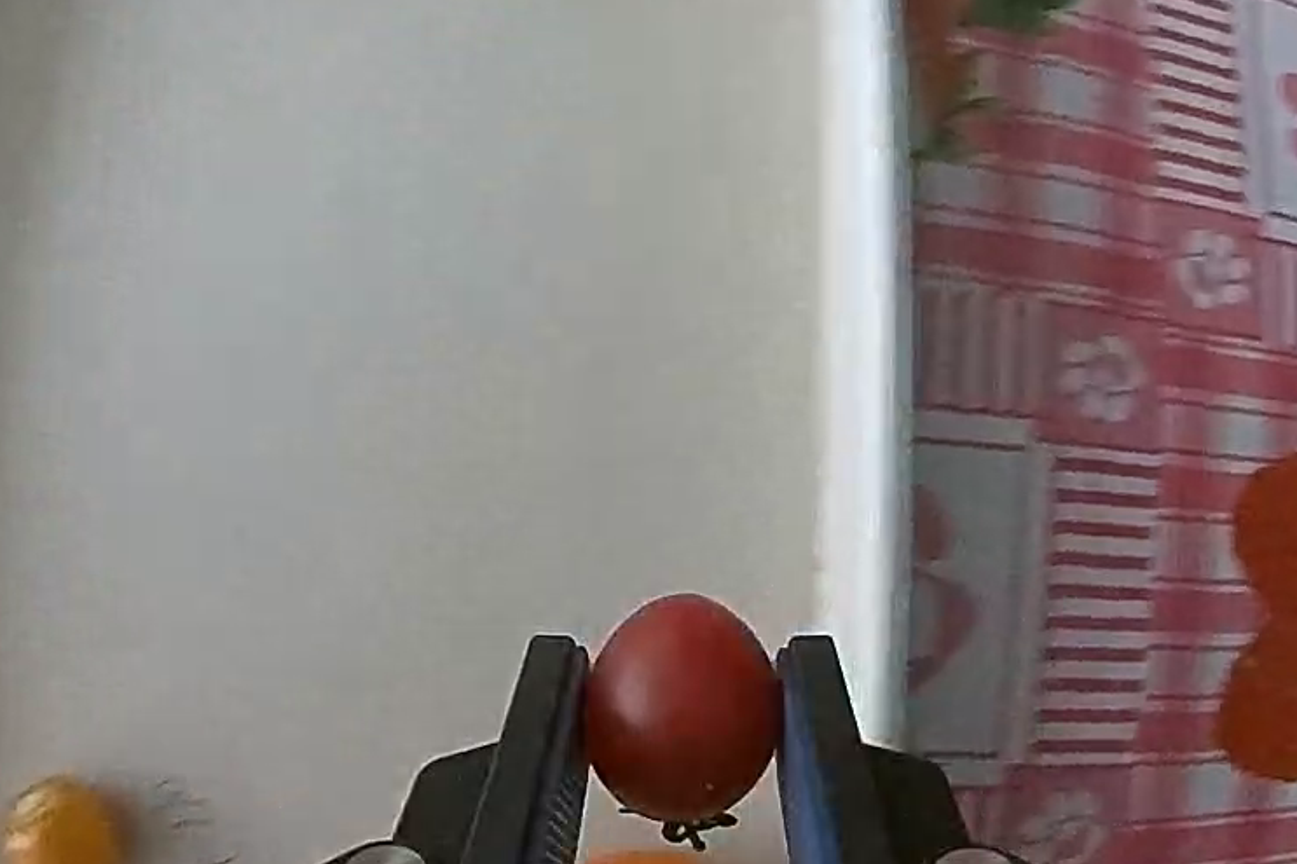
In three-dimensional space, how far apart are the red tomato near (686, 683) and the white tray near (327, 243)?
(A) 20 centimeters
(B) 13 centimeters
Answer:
(B)
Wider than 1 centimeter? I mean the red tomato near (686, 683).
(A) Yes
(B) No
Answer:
(A)
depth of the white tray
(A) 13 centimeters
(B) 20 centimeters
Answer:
(B)
